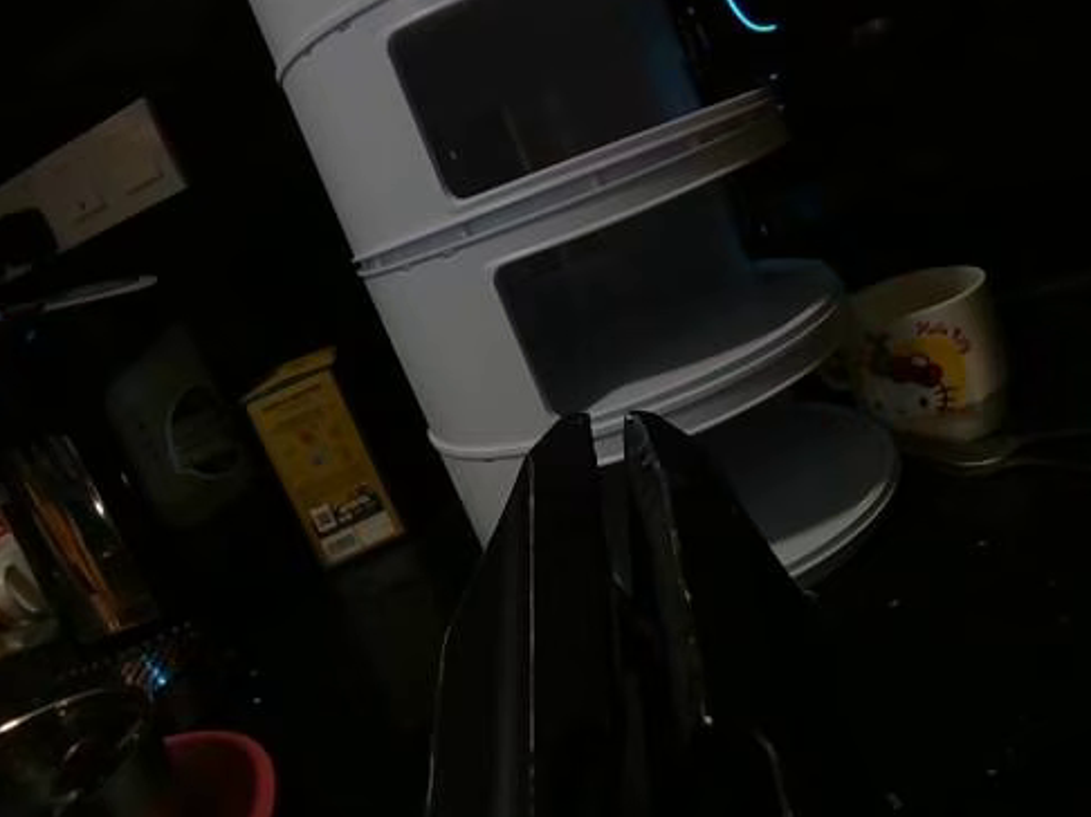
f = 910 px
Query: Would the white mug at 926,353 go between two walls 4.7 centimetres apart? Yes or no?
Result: no
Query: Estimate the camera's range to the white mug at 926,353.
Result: 48.3 centimetres
